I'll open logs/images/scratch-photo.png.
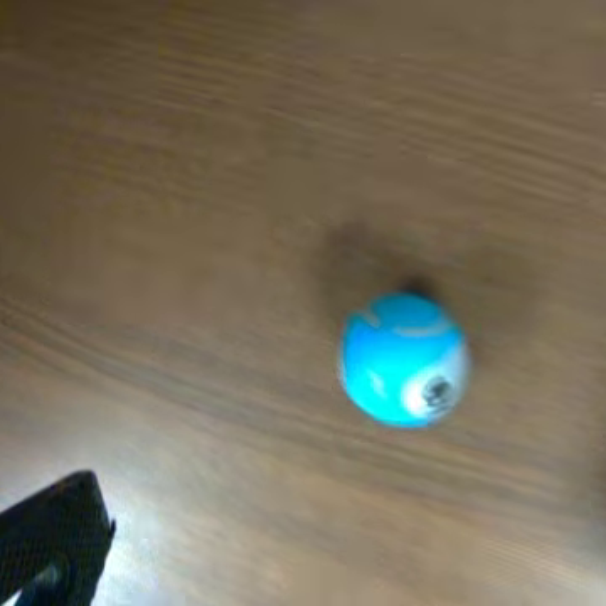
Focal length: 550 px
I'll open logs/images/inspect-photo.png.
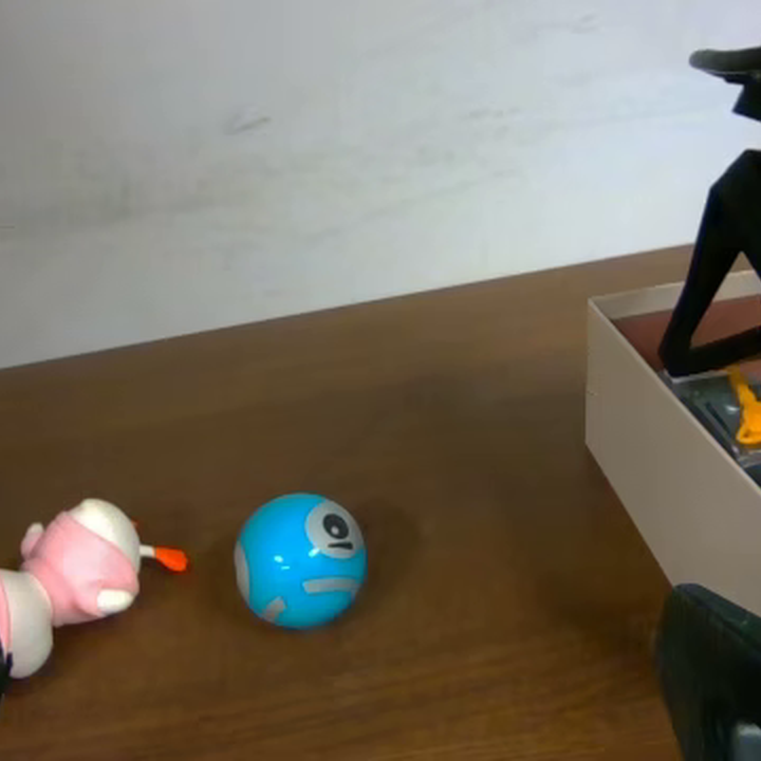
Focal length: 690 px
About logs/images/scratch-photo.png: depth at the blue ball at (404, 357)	235 mm
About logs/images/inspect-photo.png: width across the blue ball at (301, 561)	57 mm
